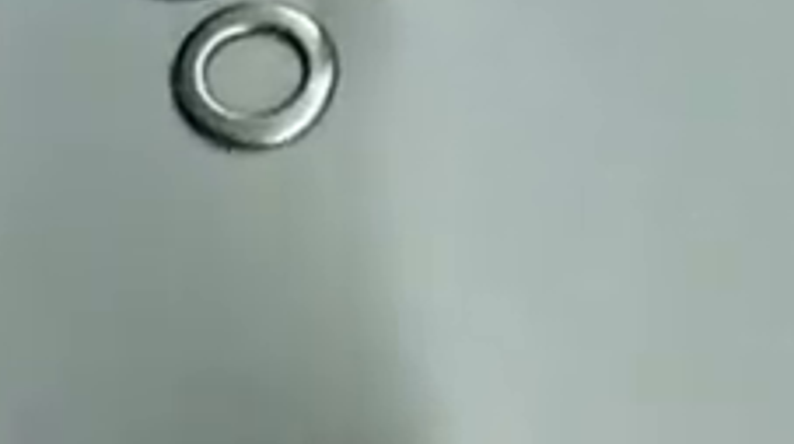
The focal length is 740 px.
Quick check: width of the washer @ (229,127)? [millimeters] approximately 37 millimeters
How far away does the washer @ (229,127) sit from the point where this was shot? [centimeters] approximately 15.4 centimeters
